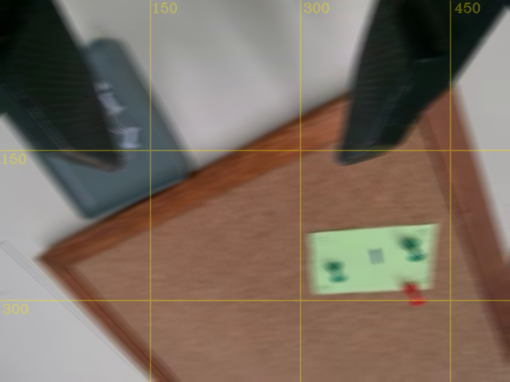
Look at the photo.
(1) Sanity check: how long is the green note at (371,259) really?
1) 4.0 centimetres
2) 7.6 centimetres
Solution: 2) 7.6 centimetres
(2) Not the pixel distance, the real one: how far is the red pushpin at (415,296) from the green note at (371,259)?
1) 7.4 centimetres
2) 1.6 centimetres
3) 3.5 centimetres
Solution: 3) 3.5 centimetres
